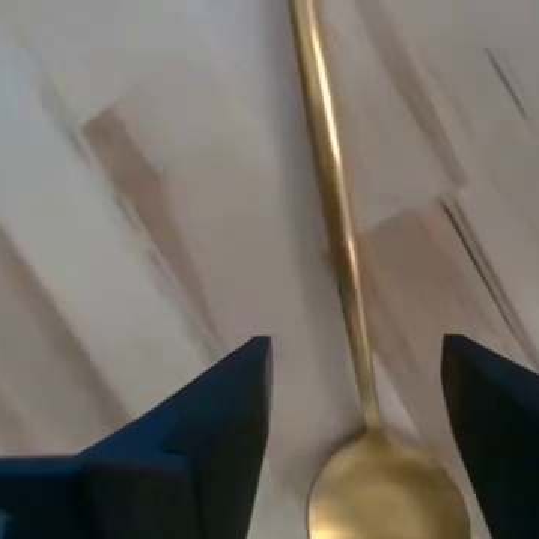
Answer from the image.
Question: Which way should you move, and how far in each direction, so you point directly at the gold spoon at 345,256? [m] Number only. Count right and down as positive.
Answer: -0.002, -0.010

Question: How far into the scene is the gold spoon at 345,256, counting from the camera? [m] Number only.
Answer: 0.141

